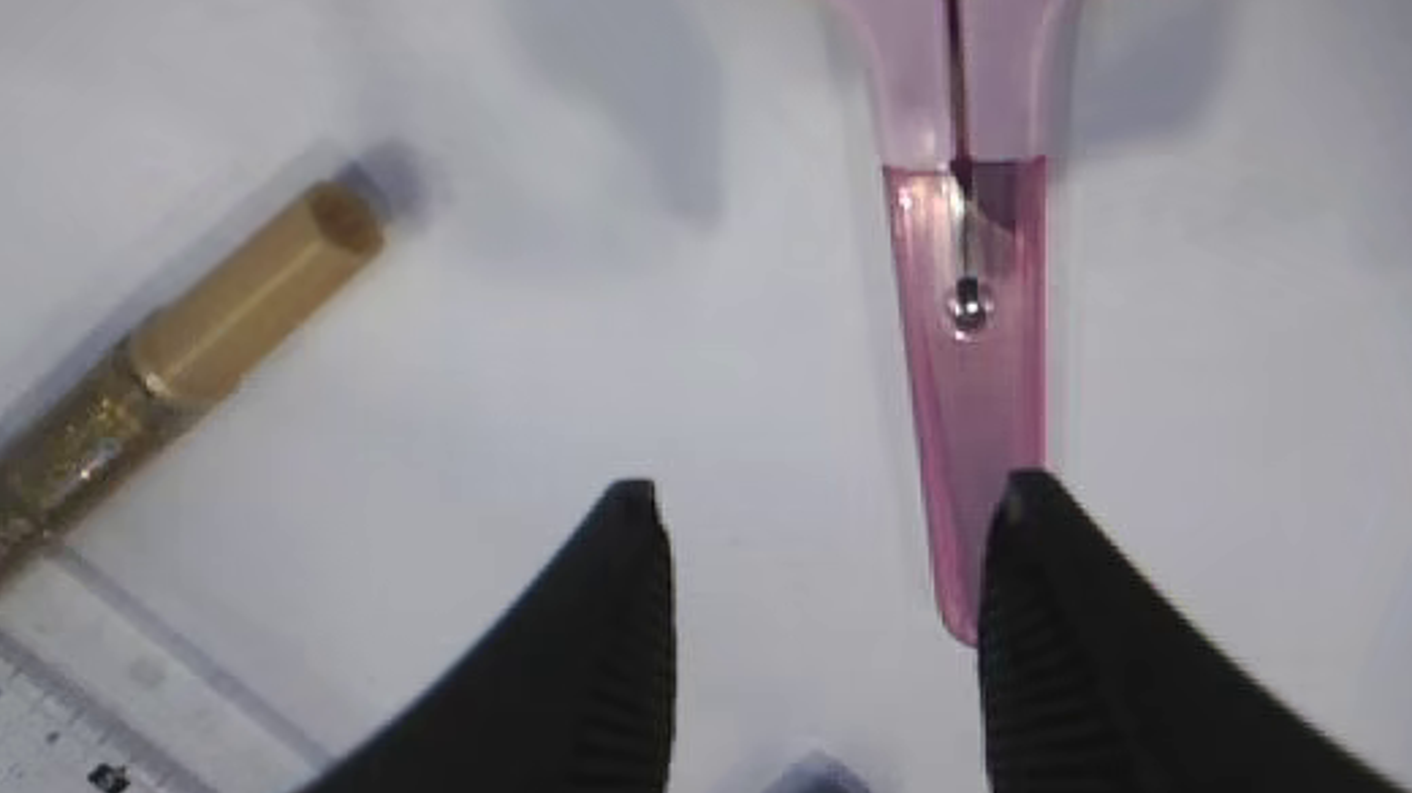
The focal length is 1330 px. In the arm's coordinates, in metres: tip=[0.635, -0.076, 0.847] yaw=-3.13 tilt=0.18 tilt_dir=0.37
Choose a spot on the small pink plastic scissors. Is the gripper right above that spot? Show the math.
Small pink plastic scissors: at (957, 123)
Going straight down, the gripper lands at: (873, 262)
Error right in the picture ≈ 0.009 m
Error up in the picture ≈ 0.020 m
Picture right, in the arm's axes = (cos(yaw), sin(yaw)) = (cos(-3.13), sin(-3.13)) = (-1.000, -0.012)
Picture up, in the arm's axes = (-sin(yaw), cos(yaw)) = (0.012, -1.000)
Move = error right × picture right + error up × picture up = 0.009 × (-1.000, -0.012) + 0.020 × (0.012, -1.000) = (-0.009, -0.020) m
Goal = tip + move = (0.635, -0.076) + (-0.009, -0.020) = (0.626, -0.096) m
Length of the move = √((-0.009)² + (-0.020)²) = 0.022 m
Lined up (within 0.02 m)? 0.022 ≥ 0.02, so no
